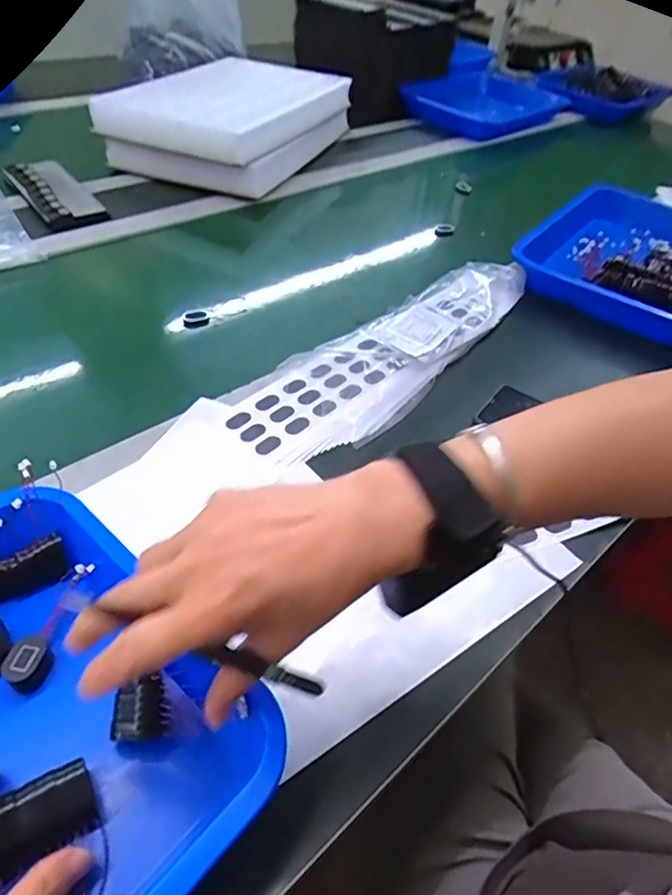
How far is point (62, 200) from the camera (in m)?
0.811
